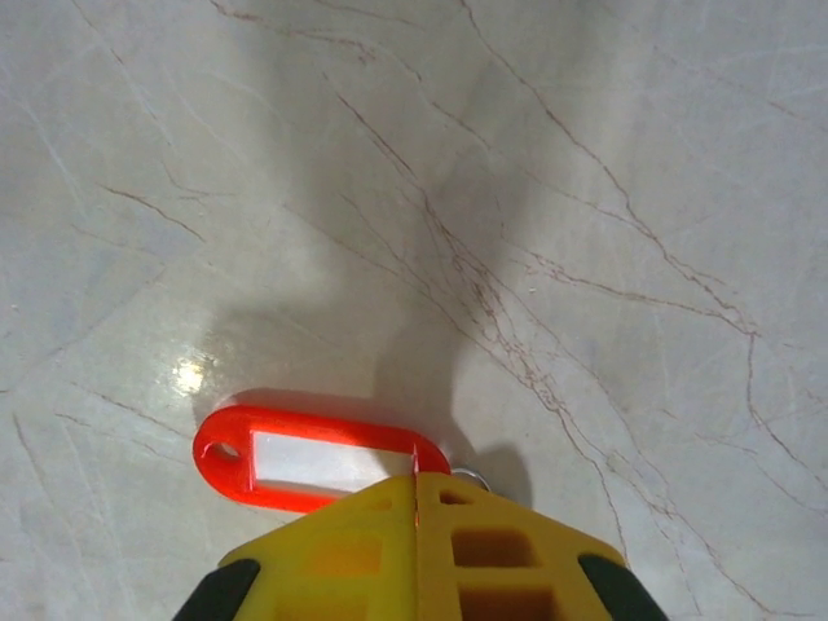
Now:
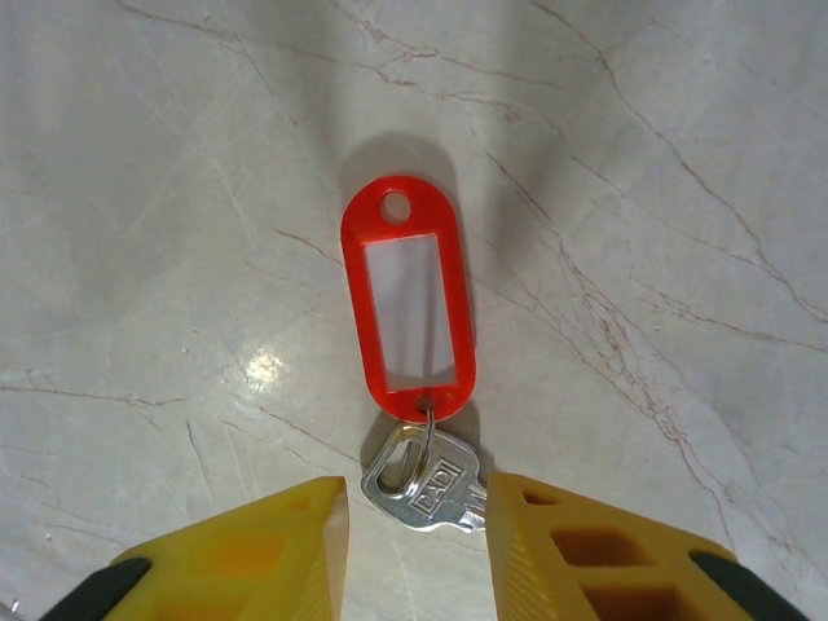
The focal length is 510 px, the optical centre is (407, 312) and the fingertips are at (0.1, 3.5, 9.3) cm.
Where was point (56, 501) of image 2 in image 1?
out of view
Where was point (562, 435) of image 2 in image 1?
[438, 410]
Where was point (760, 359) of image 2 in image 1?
[634, 320]
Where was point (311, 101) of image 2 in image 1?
[137, 34]
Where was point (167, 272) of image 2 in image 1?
out of view
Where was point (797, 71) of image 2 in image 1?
[655, 16]
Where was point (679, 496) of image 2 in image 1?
[562, 469]
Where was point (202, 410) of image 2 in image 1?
[32, 403]
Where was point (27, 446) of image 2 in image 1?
out of view
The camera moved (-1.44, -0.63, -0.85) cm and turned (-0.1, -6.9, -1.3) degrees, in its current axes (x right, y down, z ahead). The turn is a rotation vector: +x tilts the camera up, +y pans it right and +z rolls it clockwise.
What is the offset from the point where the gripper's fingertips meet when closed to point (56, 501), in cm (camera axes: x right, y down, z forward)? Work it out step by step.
Match in image 1: out of view, so can't triangulate
Estimated depth ≈ 12.6 cm
Right of the camera = (x − centre x) × depth / focal length = (56 − 407) × 12.6 / 510 = -8.7 cm
Down from the camera = (y − centre y) × depth / focal length = (501 − 312) × 12.6 / 510 = 4.7 cm
Offset = (right, down, depth) − fingertips = (-8.7, 4.7, 12.6) − (0.1, 3.5, 9.3) = (-8.8, 1.2, 3.3) cm
Between the fingers? no
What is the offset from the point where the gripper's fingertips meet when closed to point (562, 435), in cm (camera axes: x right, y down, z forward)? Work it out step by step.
Match in image 1: (438, 410)
Lens distortion: small
Corrected for the turn = (438, 410) rotated by (0.1, 6.9, 1.3) degrees = (498, 412)
Parallax in x = 498 − 562 = -64 px
Pixels from centre = 498 − 407 = 91 px
Depth = (focal length × move right − pixels from centre × move ahead) / parallax = (510 × (-1.44) − 91 × (-0.85)) / (-64) = (-734.4 − (-77.35)) / (-64) = -657.05 / (-64) = 10.3 cm
Right of the camera = (x − centre x) × depth / focal length = (562 − 407) × 10.3 / 510 = 3.1 cm
Down from the camera = (y − centre y) × depth / focal length = (435 − 312) × 10.3 / 510 = 2.5 cm
Offset = (right, down, depth) − fingertips = (3.1, 2.5, 10.3) − (0.1, 3.5, 9.3) = (3.0, -1.0, 1.0) cm
Between the fingers? maybe
